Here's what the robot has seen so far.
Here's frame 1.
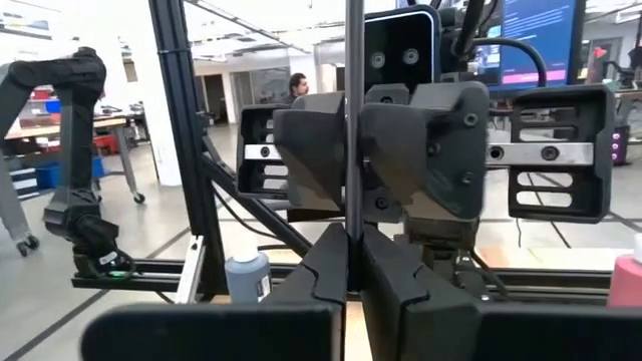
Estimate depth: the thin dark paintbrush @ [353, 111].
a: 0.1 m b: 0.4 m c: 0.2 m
a
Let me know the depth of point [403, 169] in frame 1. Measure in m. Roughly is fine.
0.1 m
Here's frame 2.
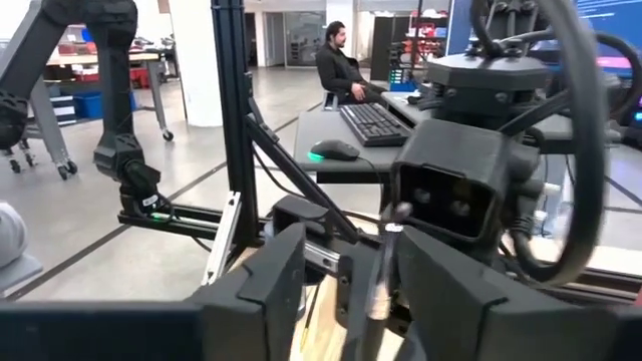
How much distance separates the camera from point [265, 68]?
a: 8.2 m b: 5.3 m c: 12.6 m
b
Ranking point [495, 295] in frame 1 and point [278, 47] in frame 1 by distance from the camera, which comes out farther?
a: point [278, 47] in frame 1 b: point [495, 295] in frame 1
a
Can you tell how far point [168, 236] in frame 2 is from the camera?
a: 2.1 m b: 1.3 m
a
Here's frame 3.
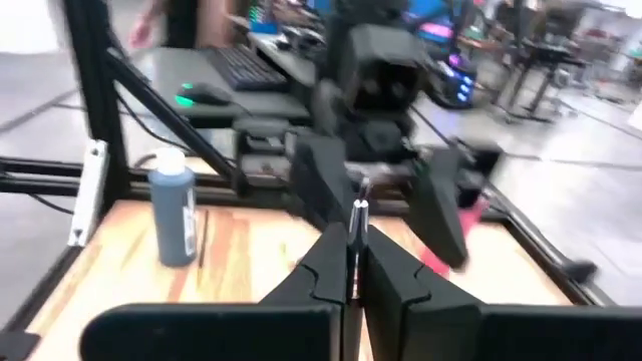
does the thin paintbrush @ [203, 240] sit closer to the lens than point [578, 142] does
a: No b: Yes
b
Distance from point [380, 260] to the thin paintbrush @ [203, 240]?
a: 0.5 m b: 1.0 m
a
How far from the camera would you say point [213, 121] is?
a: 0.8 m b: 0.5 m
a
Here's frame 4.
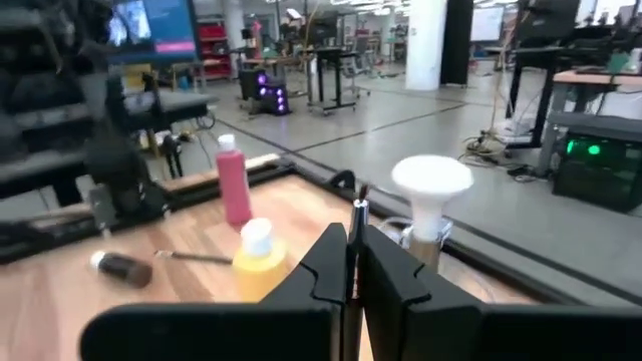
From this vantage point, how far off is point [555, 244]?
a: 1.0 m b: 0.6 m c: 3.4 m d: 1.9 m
d
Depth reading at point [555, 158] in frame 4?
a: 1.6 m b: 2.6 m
b
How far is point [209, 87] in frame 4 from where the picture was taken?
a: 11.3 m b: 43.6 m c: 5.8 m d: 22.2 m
c
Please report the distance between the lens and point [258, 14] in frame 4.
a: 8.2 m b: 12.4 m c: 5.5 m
c
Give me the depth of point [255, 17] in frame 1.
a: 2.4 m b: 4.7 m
b
